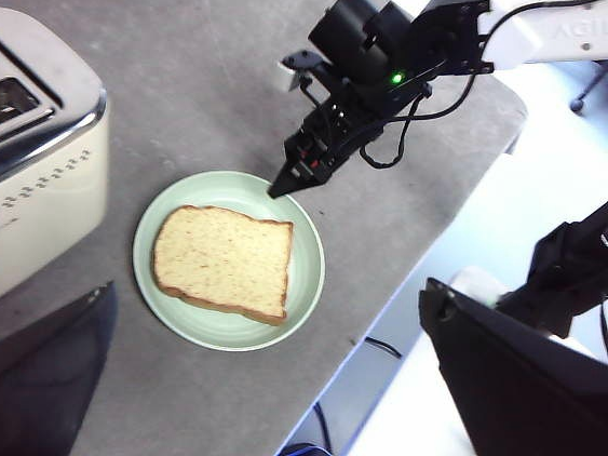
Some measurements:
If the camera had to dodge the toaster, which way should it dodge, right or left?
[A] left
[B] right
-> [B] right
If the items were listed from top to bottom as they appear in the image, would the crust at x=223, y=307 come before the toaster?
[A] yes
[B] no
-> [B] no
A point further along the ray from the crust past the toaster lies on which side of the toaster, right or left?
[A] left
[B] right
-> [A] left
